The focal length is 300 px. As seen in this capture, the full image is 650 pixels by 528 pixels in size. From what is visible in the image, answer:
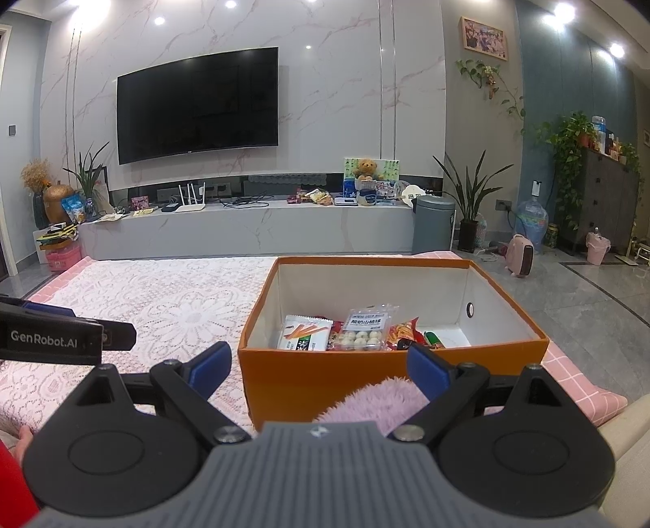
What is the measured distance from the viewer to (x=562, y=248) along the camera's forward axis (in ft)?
6.76

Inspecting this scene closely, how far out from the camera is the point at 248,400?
0.871 ft

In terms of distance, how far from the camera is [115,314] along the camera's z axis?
19.40 inches

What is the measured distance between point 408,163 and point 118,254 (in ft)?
7.24

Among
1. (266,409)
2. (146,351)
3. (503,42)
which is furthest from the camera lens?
(503,42)

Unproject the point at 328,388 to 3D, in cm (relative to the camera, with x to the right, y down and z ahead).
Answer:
(0.7, 10.1, 26.0)

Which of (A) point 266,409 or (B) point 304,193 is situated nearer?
(A) point 266,409

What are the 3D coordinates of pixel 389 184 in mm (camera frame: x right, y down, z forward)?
(465, -608, 1960)

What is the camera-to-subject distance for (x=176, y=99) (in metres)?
1.64

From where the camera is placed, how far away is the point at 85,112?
1.62 m

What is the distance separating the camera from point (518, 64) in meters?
1.65

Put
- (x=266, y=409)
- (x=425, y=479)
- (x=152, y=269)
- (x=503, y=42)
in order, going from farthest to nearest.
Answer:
(x=503, y=42)
(x=152, y=269)
(x=266, y=409)
(x=425, y=479)

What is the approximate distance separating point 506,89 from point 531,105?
10.86 inches

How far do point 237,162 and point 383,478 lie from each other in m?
2.15

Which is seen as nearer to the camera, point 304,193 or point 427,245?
point 427,245

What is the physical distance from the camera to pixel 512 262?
163.3cm

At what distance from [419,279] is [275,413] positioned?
28.1 cm

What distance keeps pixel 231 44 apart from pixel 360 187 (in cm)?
136.2

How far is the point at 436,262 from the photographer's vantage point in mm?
424

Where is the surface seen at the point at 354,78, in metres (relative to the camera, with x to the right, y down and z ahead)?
(0.233, -1.318, 1.737)

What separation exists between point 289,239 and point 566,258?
220.5 centimetres

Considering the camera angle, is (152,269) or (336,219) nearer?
(152,269)

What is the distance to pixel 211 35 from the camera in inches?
59.70
